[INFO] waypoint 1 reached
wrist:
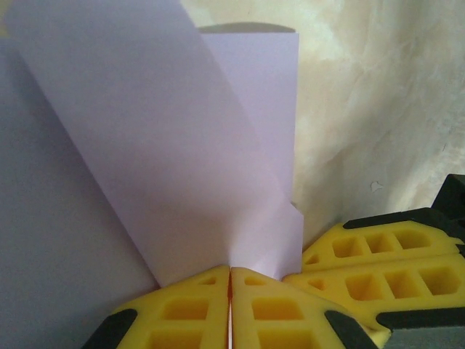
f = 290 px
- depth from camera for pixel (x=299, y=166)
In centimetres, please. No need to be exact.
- ~10 centimetres
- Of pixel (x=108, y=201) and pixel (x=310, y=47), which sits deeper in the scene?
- Pixel (x=310, y=47)
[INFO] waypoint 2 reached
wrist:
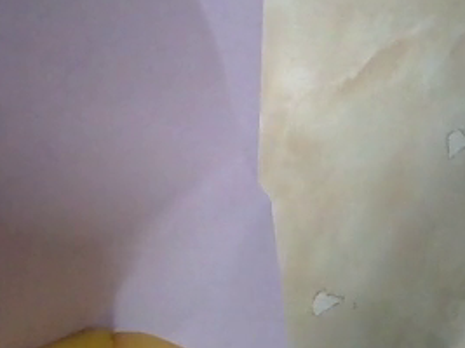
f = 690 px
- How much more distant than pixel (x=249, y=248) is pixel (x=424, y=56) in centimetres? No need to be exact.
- ~3 centimetres
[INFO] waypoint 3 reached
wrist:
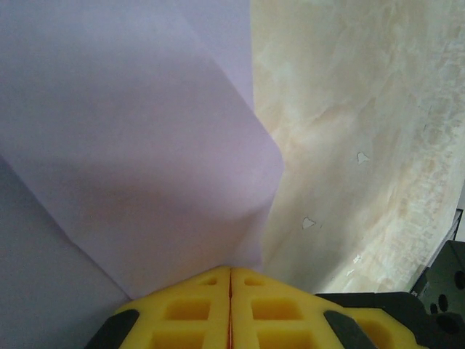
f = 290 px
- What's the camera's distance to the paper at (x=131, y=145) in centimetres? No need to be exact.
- ~6 centimetres
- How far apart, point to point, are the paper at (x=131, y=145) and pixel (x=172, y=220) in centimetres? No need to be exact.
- ~2 centimetres
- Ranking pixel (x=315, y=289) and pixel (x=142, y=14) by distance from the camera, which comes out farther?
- Pixel (x=315, y=289)
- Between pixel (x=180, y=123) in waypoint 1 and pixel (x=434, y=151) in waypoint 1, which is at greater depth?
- Pixel (x=434, y=151) in waypoint 1
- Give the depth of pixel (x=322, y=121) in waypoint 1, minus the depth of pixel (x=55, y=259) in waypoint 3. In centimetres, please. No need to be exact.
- 5 centimetres
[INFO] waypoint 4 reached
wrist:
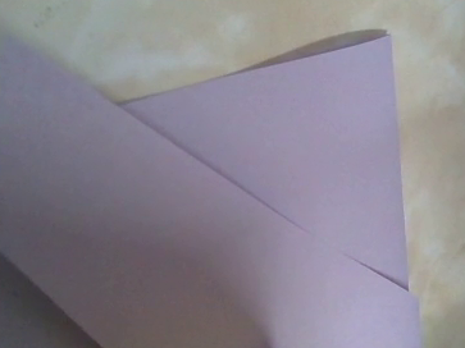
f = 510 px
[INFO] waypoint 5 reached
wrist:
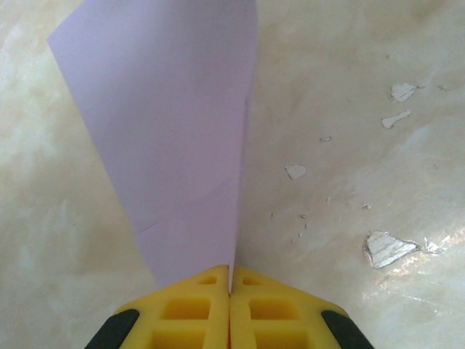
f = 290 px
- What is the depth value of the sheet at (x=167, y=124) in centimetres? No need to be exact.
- ~12 centimetres
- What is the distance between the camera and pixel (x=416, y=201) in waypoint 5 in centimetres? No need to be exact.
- ~10 centimetres
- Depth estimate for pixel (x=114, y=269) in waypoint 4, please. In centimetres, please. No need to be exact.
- ~7 centimetres
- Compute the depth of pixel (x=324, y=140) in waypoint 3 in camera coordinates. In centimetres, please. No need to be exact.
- ~12 centimetres
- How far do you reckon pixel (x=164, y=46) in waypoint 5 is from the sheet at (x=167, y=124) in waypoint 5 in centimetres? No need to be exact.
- ~3 centimetres
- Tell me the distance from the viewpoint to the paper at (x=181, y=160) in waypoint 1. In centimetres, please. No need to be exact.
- ~7 centimetres
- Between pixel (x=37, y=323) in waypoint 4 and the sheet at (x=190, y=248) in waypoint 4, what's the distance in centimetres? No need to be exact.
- ~2 centimetres
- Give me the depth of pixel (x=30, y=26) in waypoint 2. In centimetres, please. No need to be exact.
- ~7 centimetres
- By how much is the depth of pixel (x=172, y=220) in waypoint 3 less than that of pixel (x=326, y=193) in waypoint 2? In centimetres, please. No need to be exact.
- 5 centimetres
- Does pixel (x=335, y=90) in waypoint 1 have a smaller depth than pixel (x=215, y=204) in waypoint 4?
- No
